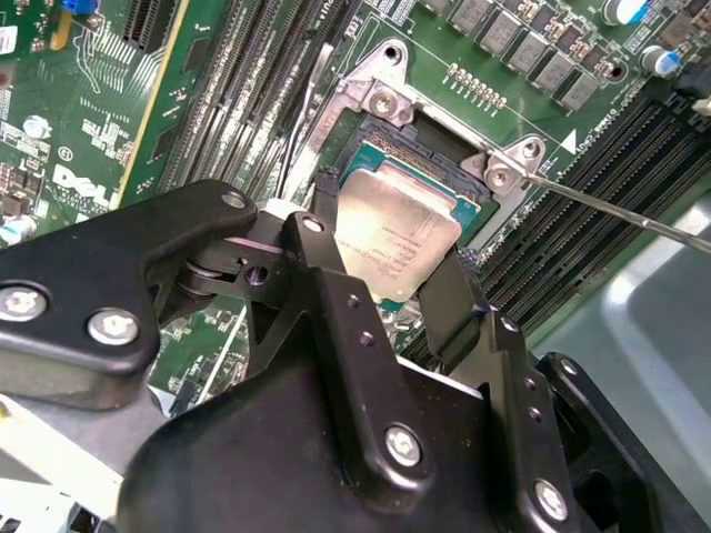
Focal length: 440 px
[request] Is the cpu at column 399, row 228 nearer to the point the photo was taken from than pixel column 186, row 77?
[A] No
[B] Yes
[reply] A
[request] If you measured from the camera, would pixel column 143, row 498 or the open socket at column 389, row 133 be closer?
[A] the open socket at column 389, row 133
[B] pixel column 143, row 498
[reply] B
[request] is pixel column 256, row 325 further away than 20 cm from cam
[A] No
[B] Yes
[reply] A
